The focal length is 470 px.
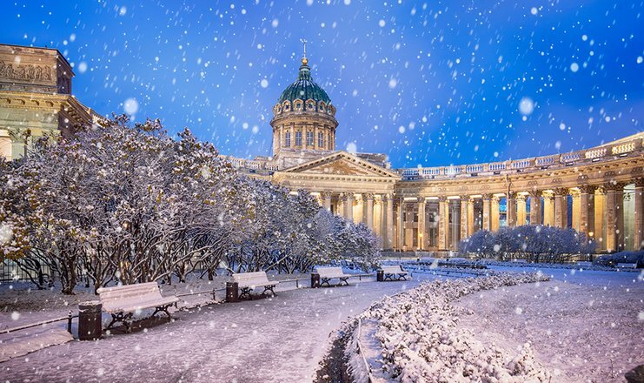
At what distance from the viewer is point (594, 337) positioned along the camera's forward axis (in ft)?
41.7

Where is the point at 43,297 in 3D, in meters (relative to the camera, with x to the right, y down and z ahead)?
(-9.12, 3.45, 15.37)

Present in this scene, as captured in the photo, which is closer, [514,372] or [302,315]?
[514,372]

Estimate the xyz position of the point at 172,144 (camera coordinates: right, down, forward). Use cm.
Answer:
(-512, -159, 1608)

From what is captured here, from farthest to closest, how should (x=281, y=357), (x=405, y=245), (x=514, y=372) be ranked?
(x=405, y=245) → (x=281, y=357) → (x=514, y=372)

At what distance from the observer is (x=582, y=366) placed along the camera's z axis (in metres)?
10.4

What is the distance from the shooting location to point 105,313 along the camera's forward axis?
12.8 meters

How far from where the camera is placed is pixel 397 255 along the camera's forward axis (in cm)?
5009

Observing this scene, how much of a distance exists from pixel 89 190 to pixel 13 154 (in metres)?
12.8

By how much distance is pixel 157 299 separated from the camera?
39.8 feet

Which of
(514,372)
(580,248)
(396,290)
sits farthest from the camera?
(580,248)

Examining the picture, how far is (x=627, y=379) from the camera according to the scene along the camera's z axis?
9914 mm

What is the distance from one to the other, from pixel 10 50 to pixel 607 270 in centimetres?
3674

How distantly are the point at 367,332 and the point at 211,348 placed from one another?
3118 mm

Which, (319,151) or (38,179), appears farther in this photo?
(319,151)

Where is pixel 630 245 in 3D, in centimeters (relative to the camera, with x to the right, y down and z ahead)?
(2559, 451, 3897)

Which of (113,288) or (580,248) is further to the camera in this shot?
(580,248)

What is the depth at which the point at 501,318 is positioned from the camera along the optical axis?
1448 centimetres

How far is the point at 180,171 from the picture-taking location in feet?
47.7

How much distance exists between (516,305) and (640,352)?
16.4ft

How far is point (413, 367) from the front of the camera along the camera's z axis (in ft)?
18.9

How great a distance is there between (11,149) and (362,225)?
2253 cm

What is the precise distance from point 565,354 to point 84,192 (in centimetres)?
1390
